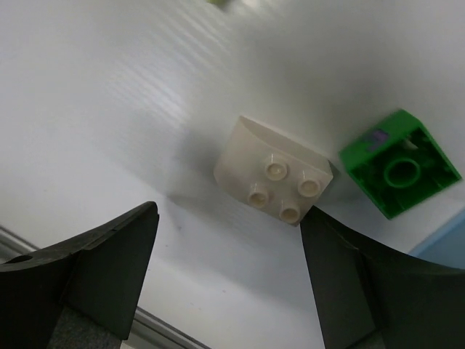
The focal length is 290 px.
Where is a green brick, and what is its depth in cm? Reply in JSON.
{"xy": [396, 161], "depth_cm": 11.0}
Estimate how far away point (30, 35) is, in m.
0.13
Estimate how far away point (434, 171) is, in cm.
11.2
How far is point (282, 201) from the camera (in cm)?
12.8
